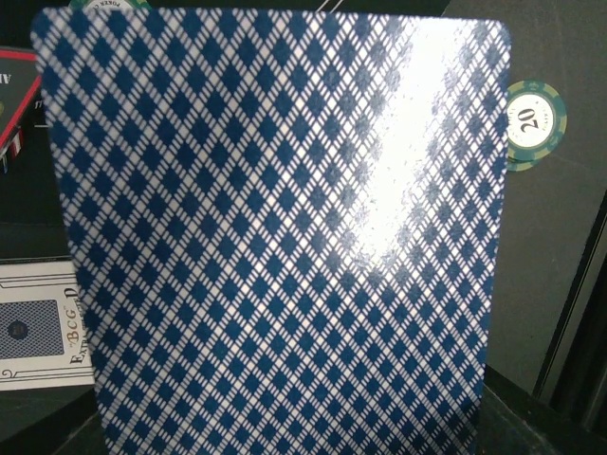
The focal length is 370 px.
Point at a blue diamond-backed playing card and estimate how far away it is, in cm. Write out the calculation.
Location: (275, 237)
Endpoints: (66, 230), (500, 230)
Span in the image = 500 - 66 = 434 px
Real span ~ 6.5 cm
Distance from the camera = focal length * real span / span in the image = 370 * 6.5 / 434 = 5.5 cm
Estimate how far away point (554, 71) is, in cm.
19.9
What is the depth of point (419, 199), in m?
0.056
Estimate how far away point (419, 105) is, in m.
0.052
